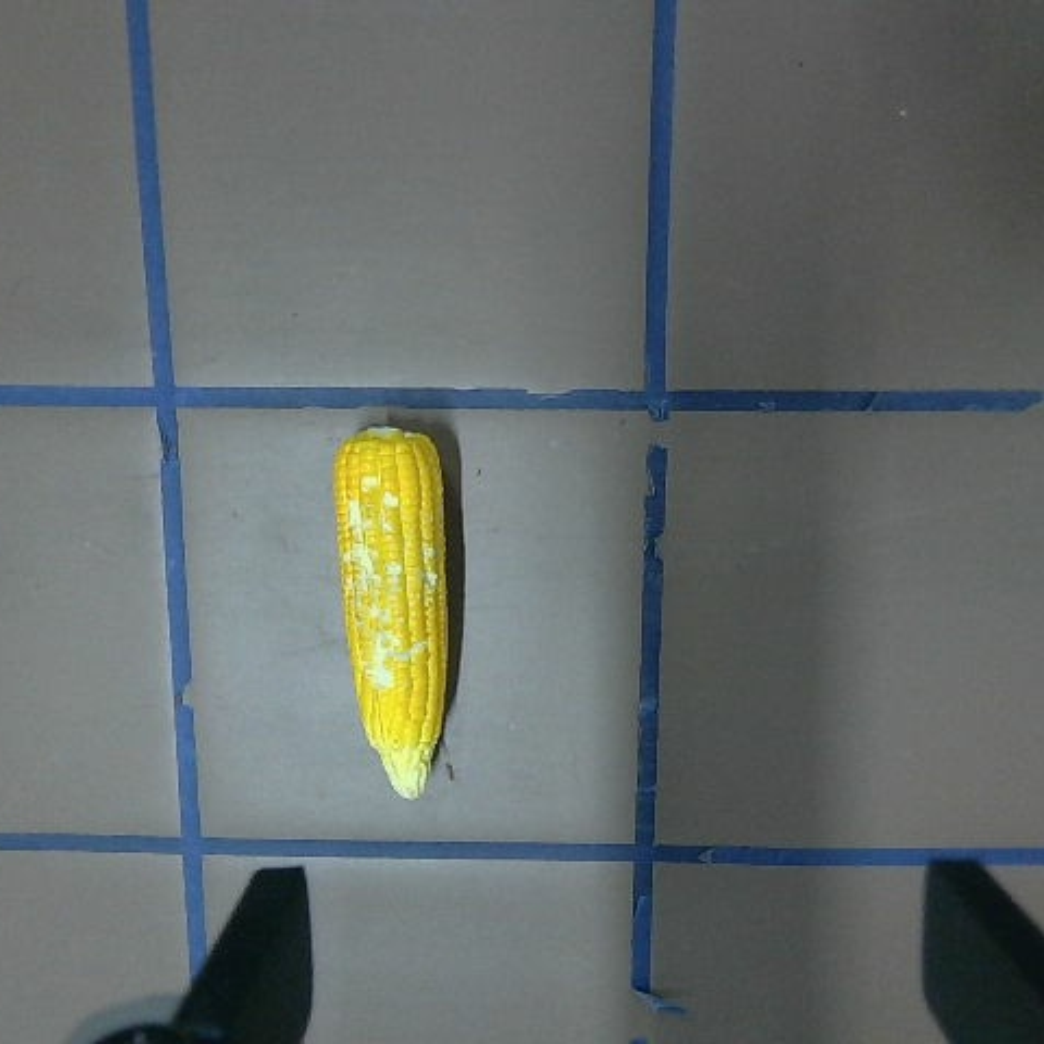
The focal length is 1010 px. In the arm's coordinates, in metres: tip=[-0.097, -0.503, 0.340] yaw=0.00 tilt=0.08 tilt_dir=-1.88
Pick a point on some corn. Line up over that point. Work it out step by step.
Corn: pixel (386, 466)
Going straight down, the gripper lands at: (572, 512)
Error right in the image ≈ -0.086 m
Error up in the image ≈ 0.029 m
Image right, in the arm's axes = (cos(yaw), sin(yaw)) = (cos(0.00), sin(0.00)) = (1.000, 0.000)
Image up, in the arm's axes = (-sin(yaw), cos(yaw)) = (0.000, 1.000)
Move = error right × image right + error up × image up = -0.086 × (1.000, 0.000) + 0.029 × (0.000, 1.000) = (-0.086, 0.029) m
Goal = tip + move = (-0.097, -0.503) + (-0.086, 0.029) = (-0.183, -0.474) m
Distance to move = √((-0.086)² + 0.029²) = 0.091 m
Lined up to begin with (within 0.02 m)? 0.091 ≥ 0.02, so no
